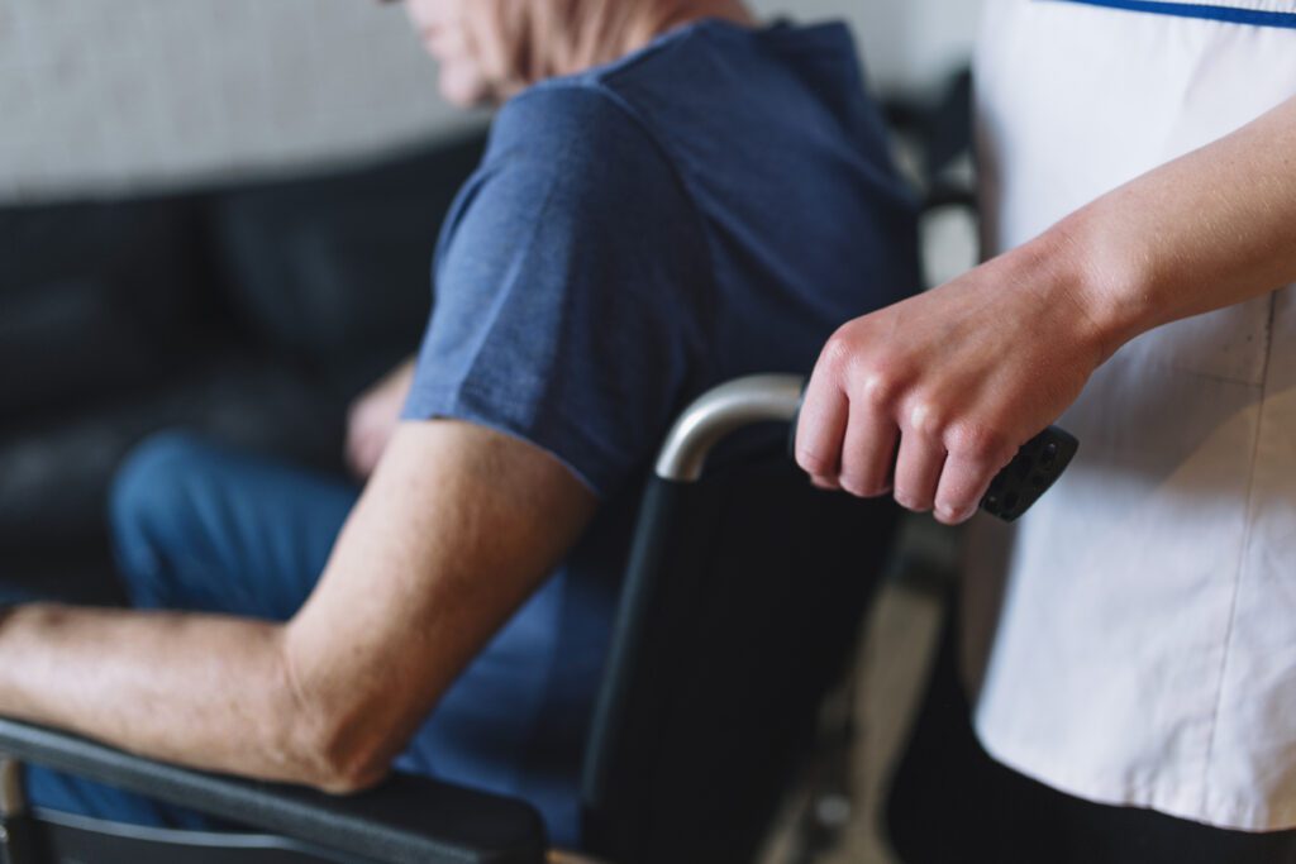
Determine the physical width of the t-shirt sleeve at pixel (568, 287). I need it in meters. Roughly is fine. Answer in a sentence.
Answer: The real-world width of the t-shirt sleeve at pixel (568, 287) is close to 0.18 meters.
Along whichever side is longest, how long is the black handle grip at pixel (1016, 473) (meters)? Roughly is fine. Answer in a sentence.
Answer: Based on the photo, the length of the black handle grip at pixel (1016, 473) is estimated at 0.12 meters.
How far is it from the blue jeans at pixel (272, 569) over to the wheelchair handle at pixel (785, 410) (meters)? Roughly is fine. Answer in a sentence.
Answer: From the blue jeans at pixel (272, 569) to the wheelchair handle at pixel (785, 410) it is 0.60 meters.
gripper aperture needed for the black handle grip at pixel (1016, 473) (meters)? Roughly is fine. Answer in a sentence.
Answer: A gripper closing on the black handle grip at pixel (1016, 473) needs an opening of about 0.03 meters.
